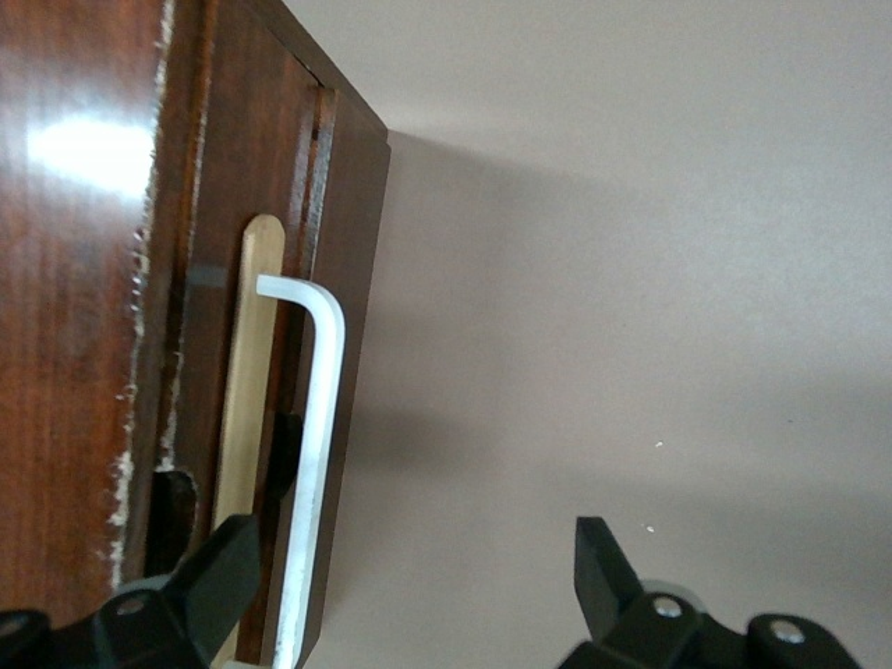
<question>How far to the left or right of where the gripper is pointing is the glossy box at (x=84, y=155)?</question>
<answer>Left: 8.2 cm.</answer>
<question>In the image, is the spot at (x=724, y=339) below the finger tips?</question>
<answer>No.</answer>
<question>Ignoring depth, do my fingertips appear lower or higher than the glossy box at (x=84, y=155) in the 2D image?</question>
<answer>Lower.</answer>
